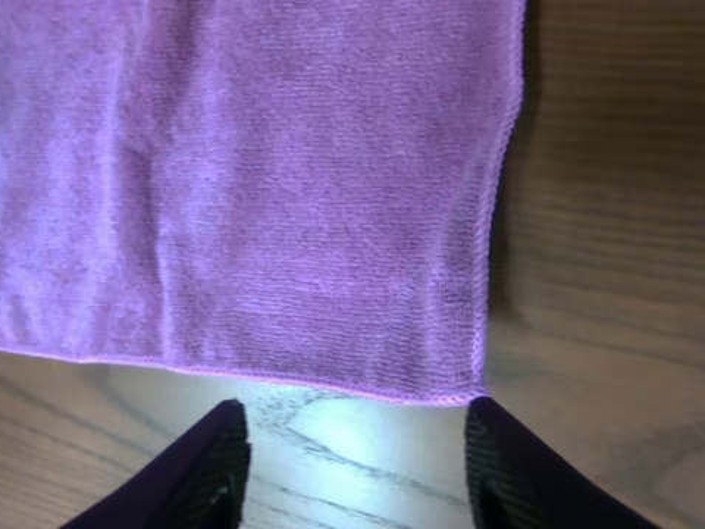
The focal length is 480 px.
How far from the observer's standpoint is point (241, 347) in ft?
0.63

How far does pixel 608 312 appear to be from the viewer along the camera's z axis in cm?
16.6

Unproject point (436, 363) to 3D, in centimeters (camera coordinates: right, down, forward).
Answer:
(2.6, 3.1, 15.0)

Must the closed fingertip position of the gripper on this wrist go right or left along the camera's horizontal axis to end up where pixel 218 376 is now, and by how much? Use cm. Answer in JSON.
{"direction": "left", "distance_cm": 5.8}

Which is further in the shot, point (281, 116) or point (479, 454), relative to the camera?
point (281, 116)

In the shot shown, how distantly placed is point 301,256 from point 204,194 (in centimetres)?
4.7

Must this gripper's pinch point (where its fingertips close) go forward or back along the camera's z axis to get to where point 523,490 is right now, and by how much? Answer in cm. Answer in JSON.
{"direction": "back", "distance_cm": 2.7}

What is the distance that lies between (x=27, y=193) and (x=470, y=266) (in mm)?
198

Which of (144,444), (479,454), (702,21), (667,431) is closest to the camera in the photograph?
(479,454)

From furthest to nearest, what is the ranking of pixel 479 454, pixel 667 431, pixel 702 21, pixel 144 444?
pixel 144 444 → pixel 667 431 → pixel 702 21 → pixel 479 454

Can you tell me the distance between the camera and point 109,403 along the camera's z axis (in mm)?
225

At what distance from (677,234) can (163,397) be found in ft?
0.71

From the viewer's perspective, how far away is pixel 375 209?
0.577ft

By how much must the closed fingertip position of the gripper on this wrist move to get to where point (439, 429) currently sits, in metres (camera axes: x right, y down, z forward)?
(0.035, 0.031, 0.093)

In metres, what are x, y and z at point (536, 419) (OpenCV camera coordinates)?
(0.069, 0.058, 0.178)

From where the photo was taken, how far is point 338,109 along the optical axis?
17.6cm

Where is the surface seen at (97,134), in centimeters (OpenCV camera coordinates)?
(-10.7, -5.5, 19.9)

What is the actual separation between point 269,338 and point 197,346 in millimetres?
31

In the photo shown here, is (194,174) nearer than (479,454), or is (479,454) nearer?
(479,454)

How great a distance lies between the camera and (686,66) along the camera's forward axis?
0.15 m

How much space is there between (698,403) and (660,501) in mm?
40

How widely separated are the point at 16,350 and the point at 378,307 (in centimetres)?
18.0

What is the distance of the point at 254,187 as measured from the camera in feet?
0.61

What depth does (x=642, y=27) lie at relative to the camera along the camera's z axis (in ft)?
0.49

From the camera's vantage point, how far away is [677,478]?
16.9 cm

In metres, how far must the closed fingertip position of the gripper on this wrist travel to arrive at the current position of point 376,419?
0.10
